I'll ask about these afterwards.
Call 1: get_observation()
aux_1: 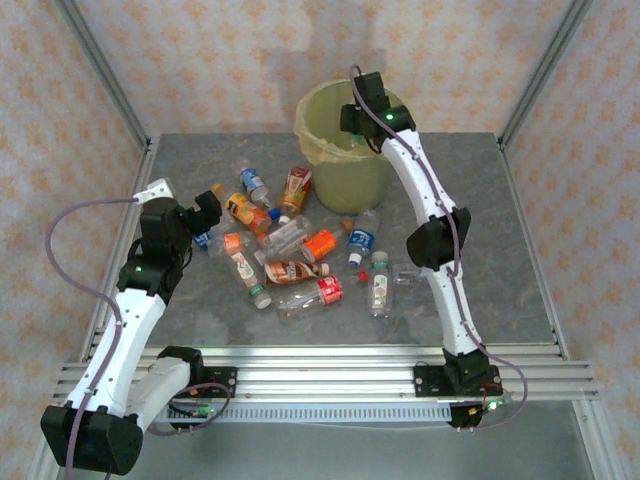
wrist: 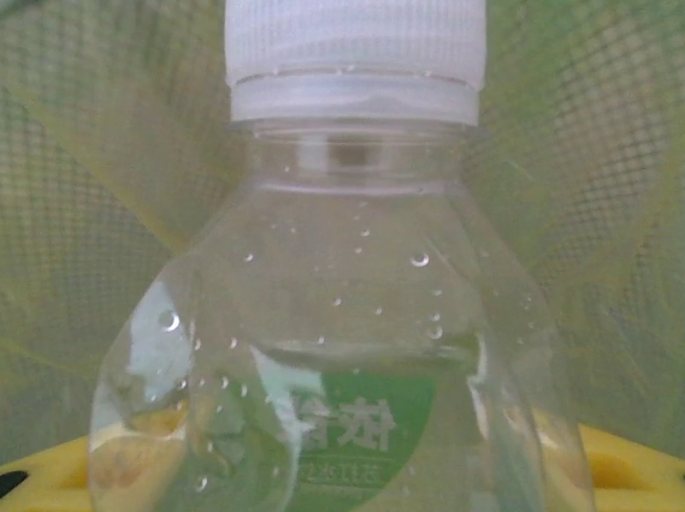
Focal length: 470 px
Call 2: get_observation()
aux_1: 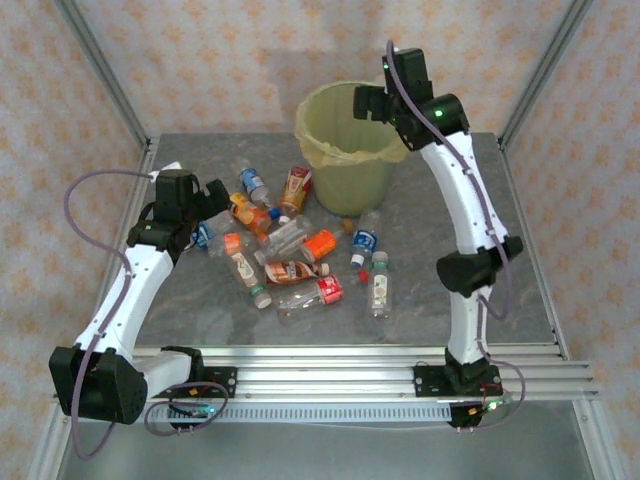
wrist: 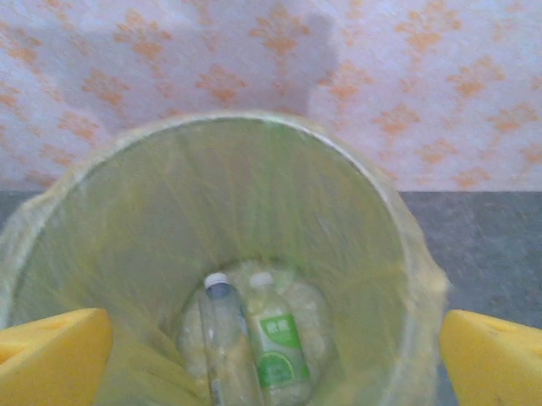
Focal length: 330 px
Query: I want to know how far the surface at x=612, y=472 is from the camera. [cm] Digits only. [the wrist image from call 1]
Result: 6.8
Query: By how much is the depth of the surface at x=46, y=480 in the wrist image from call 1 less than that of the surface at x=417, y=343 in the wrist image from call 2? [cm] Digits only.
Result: 11.2
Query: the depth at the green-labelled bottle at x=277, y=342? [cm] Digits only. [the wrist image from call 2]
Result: 39.0
